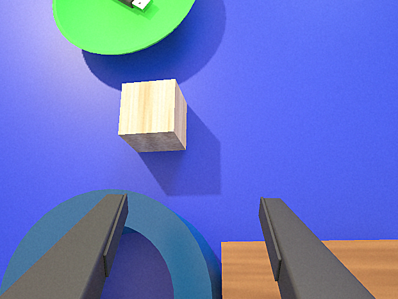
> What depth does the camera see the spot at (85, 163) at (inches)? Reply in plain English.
It's roughly 10.1 inches from the lens.
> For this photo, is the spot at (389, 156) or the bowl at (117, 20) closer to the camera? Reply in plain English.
The spot at (389, 156) is the nearer one.
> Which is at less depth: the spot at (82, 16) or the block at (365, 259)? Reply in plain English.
The block at (365, 259) is closest.
